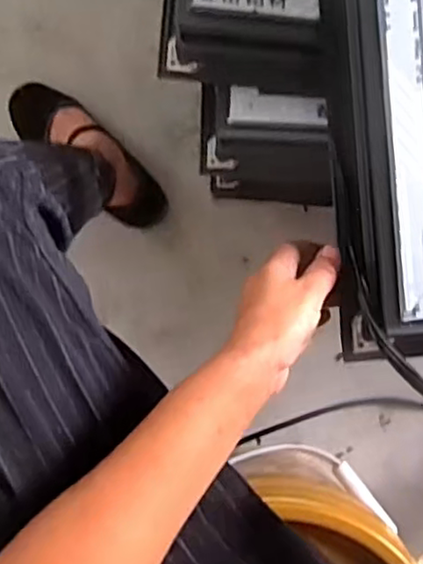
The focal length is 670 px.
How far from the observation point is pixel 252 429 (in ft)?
2.97

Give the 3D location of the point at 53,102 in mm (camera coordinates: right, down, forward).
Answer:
(-202, -237, 928)

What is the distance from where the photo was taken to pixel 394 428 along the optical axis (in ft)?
2.91

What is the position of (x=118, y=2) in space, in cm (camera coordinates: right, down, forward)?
(-12.4, -39.4, 97.6)

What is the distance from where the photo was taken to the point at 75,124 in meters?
0.90

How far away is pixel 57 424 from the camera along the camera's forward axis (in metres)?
0.44

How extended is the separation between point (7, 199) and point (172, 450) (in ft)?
0.68

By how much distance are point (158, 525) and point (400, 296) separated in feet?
0.71

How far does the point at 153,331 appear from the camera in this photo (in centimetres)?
97.6

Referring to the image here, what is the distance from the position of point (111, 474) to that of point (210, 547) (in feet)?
0.36

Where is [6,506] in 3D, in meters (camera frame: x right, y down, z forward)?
(-0.119, 0.134, 0.424)

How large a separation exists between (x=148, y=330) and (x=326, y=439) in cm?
29.3

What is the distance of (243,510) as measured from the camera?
1.565 ft

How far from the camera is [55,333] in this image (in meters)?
0.46

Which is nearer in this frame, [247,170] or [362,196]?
[362,196]

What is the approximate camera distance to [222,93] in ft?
2.09

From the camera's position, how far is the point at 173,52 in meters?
0.63

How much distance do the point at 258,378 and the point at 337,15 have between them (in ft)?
0.94

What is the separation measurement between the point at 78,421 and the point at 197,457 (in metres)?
0.09
